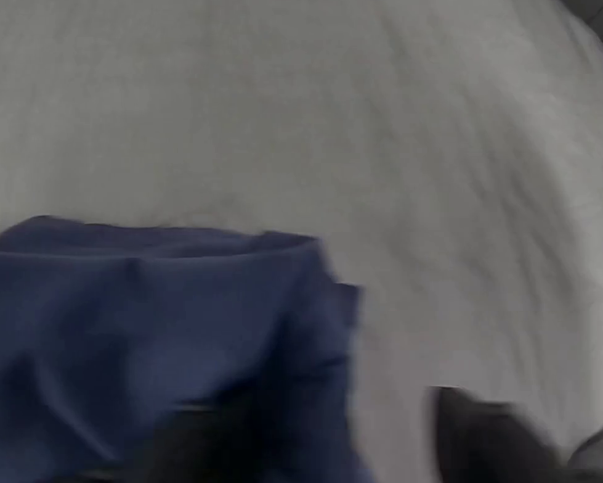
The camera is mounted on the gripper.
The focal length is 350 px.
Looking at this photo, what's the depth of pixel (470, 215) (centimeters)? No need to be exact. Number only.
22
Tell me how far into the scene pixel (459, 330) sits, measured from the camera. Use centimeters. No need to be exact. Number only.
19
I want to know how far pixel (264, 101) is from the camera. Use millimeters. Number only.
205
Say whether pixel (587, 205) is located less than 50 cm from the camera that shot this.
yes
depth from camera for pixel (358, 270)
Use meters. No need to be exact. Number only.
0.18
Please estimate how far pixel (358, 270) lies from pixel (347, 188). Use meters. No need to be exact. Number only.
0.05
